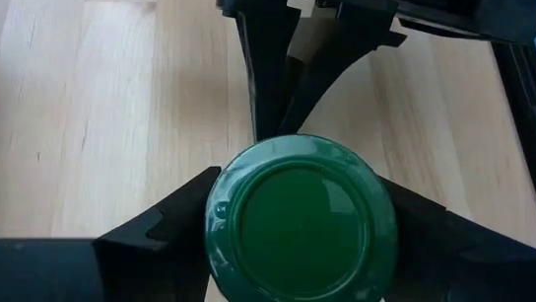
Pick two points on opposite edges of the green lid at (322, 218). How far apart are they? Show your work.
Real size: about 4.3 cm
Edges: (205, 218), (395, 218)
Size in the image = 395 - 205 = 190 px
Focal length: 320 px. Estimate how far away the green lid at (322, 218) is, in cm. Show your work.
Depth = focal length * real size / size in the image = 320 * 4.3 / 190 = 7.2 cm
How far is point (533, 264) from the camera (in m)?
0.044
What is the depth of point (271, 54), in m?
0.125
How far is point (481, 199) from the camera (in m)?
0.191
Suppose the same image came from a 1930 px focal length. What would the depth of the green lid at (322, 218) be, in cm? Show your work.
Depth = focal length * real size / size in the image = 1930 * 4.3 / 190 = 43.7 cm
